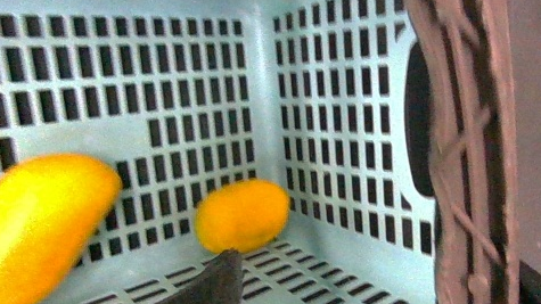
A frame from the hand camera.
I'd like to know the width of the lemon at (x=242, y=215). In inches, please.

3.3

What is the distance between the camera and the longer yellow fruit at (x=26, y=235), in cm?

25.5

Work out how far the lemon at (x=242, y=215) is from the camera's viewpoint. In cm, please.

36.1

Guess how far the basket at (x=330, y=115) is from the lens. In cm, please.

35.7

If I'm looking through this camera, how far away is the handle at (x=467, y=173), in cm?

7.7

